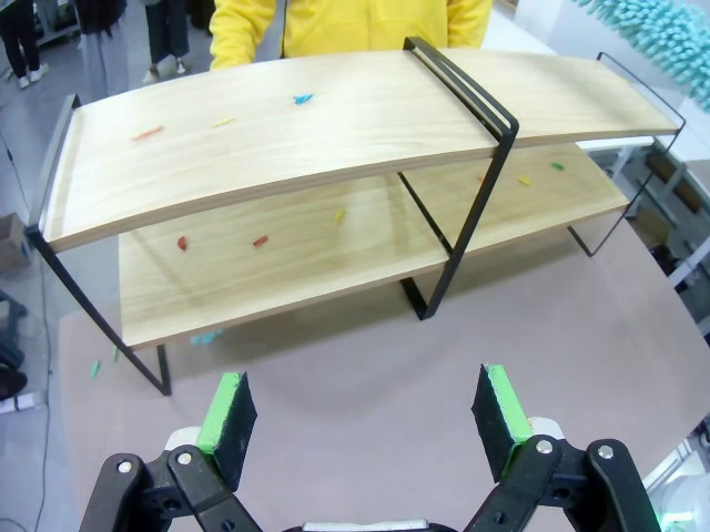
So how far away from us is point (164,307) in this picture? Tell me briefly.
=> Roughly 39.9 cm from the viewpoint.
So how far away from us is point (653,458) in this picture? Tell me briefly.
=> Roughly 48.2 cm from the viewpoint.
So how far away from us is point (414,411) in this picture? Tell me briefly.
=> Roughly 53.2 cm from the viewpoint.
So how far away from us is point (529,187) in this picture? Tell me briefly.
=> Roughly 62.9 cm from the viewpoint.
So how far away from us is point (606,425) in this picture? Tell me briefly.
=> Roughly 52.6 cm from the viewpoint.
